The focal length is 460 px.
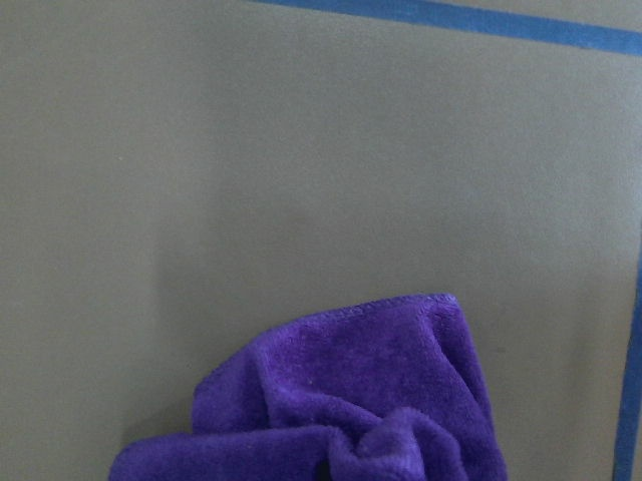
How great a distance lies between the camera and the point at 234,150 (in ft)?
0.620

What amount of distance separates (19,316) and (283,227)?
0.112 m

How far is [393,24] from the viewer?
0.191 m

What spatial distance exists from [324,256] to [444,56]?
9.7 centimetres

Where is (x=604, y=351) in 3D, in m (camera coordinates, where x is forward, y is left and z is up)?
(0.200, -0.122, -0.049)

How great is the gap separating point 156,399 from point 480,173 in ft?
0.537

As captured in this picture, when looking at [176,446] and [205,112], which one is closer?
[176,446]

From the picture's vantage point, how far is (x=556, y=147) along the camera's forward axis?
196mm

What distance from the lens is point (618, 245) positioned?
0.199 m

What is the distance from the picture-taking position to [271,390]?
0.168m

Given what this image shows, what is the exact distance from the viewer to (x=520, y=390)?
0.198 metres

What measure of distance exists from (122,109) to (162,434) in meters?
0.133

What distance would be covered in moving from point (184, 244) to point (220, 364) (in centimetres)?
5.2

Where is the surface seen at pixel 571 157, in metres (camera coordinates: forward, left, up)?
(0.197, -0.106, 0.035)

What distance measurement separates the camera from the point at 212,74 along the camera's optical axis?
0.616 ft

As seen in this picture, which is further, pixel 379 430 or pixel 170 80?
pixel 170 80

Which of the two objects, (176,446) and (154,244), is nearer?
(176,446)

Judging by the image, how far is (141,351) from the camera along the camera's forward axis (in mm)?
189

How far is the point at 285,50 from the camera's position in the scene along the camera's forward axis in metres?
0.189

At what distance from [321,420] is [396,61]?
0.472ft

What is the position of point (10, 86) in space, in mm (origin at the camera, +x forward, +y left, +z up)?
(183, 124, 61)
